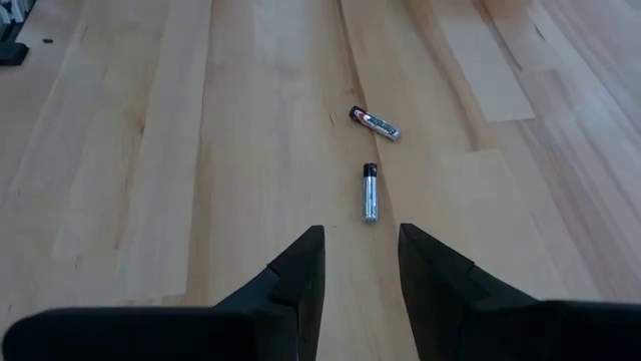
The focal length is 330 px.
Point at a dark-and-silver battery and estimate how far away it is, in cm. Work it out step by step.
Location: (371, 168)
Edge pixels: (371, 163), (371, 222)
Span in pixels = 222 - 163 = 59 px
True span: about 4.3 cm
Distance from the camera = focal length * true span / span in pixels = 330 * 4.3 / 59 = 24.1 cm
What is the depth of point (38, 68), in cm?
30.6
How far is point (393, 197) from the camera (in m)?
0.231
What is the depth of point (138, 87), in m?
0.290
